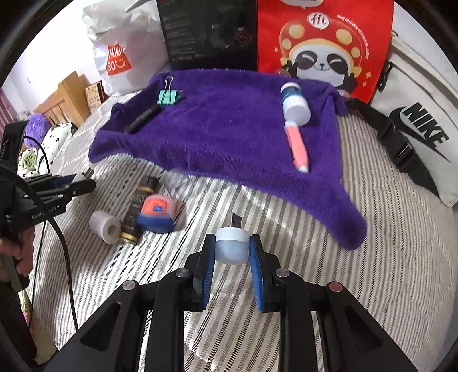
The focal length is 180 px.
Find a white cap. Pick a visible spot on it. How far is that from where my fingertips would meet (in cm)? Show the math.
Where the fingertips would meet: at (234, 243), depth ≈ 12.9 cm
White cap: at (230, 246), depth ≈ 10.7 cm
Forward = object depth − fingertip depth = 10.7 − 12.9 = -2.2 cm
Right of the fingertips ≈ -0.2 cm
Down from the fingertips ≈ -0.4 cm
Straight-line distance = √(forward² + right² + down²) = √((-2.2)² + (-0.2)² + (-0.4)²) = 2.2 cm
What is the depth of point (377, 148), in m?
0.20
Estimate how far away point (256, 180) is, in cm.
16.1
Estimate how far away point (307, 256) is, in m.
0.14
